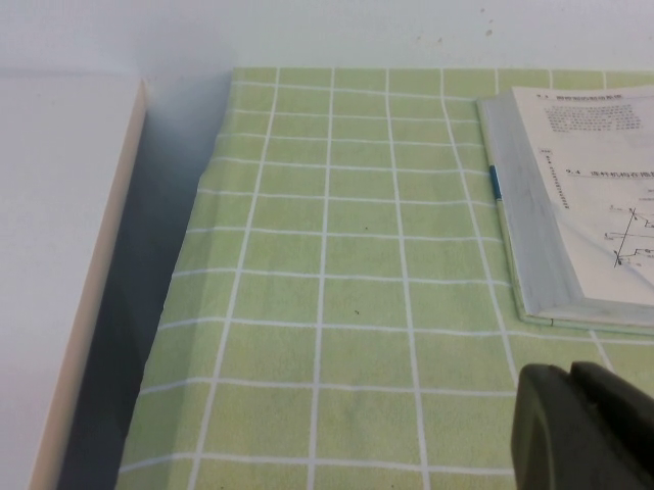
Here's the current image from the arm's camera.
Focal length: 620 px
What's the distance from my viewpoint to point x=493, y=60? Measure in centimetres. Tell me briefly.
Point x=493, y=60 lies at roughly 58.8 centimetres from the camera.
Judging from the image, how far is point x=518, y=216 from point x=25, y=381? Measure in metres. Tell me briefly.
The 3D distance between point x=518, y=216 and point x=25, y=381 comes to 0.310 metres.
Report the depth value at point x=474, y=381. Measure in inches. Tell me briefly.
Seen from the camera, point x=474, y=381 lies at a depth of 12.4 inches.
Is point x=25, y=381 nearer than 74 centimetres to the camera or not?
yep
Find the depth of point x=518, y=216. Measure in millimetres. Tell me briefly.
Measured from the camera, point x=518, y=216 is 413 millimetres away.
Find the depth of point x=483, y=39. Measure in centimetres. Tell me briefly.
The estimated depth of point x=483, y=39 from the camera is 57.4 centimetres.
